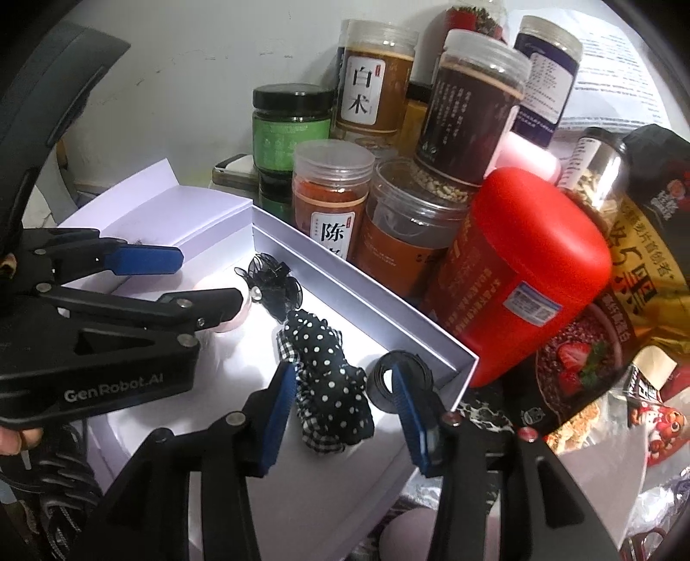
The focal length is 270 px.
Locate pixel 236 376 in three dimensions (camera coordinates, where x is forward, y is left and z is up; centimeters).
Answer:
(17.9, 7.9, -5.5)

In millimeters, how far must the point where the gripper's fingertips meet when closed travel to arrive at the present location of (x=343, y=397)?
24

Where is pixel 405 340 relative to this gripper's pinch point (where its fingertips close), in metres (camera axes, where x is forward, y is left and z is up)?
(0.060, -0.043, 0.008)

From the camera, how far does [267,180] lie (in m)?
0.224

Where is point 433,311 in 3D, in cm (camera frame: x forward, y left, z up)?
(19.1, -6.7, -0.7)

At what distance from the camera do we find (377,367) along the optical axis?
17.4cm

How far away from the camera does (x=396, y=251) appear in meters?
0.197

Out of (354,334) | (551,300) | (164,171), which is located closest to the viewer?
(551,300)

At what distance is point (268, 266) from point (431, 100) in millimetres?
183

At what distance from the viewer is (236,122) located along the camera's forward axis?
321 mm

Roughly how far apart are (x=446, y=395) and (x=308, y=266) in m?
0.143

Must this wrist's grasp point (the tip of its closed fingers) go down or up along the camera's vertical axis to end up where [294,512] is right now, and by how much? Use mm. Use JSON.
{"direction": "down", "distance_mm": 99}

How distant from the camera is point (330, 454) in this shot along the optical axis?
157 mm

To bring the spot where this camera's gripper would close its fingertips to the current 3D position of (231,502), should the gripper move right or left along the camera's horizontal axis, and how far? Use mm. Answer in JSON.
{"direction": "left", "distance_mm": 27}

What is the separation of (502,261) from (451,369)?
0.281 feet

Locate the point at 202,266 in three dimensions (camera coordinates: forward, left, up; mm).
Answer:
(212, 126, 31)

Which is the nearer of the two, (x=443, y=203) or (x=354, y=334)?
(x=443, y=203)

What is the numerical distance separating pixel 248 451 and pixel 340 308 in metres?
0.158

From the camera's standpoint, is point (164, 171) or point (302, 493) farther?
point (164, 171)

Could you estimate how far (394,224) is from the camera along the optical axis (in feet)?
0.604

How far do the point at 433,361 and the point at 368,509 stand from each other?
11.0 cm

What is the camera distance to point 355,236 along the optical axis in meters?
0.209

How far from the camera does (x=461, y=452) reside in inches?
2.38

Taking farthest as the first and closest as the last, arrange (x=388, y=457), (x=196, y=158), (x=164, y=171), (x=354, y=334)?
(x=196, y=158), (x=164, y=171), (x=354, y=334), (x=388, y=457)

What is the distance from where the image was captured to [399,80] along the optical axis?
0.516ft

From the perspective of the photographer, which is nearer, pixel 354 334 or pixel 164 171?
pixel 354 334

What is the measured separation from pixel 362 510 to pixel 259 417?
103 mm
